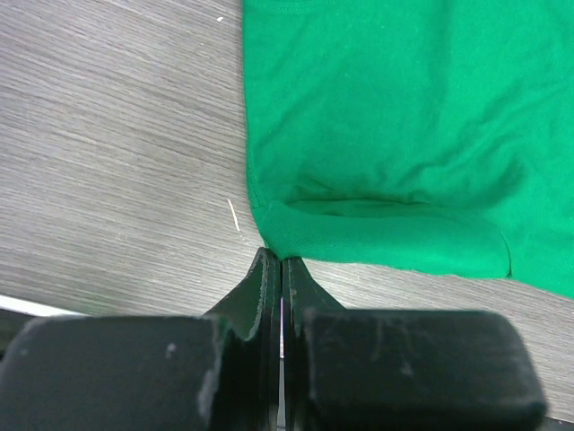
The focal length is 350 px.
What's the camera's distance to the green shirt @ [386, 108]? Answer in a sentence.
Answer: The camera sees the green shirt @ [386, 108] at a depth of 24.3 cm.
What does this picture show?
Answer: A dark two-fingered gripper holds the edge of a green piece of fabric lying on a grey wood-grain surface.
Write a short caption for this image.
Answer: A gripper pinches green cloth on a grey wood-grain surface.
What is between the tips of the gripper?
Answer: A corner of the fabric
